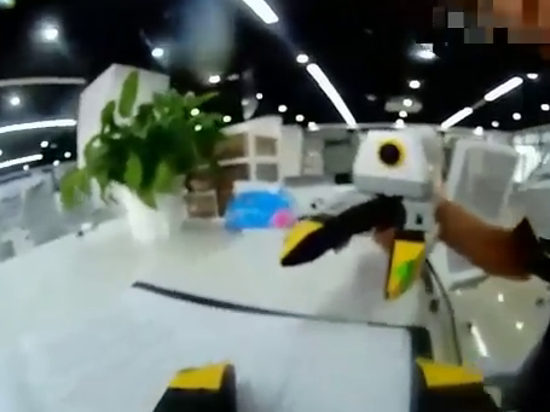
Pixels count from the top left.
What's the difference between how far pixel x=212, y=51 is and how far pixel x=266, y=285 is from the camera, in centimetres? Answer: 295.9 cm
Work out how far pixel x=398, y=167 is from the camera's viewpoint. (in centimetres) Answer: 22.0 cm
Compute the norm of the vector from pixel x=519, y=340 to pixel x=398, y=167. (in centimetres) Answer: 148.3 cm
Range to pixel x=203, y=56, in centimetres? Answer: 331.1 cm
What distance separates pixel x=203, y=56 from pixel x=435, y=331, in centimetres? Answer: 414.8 cm
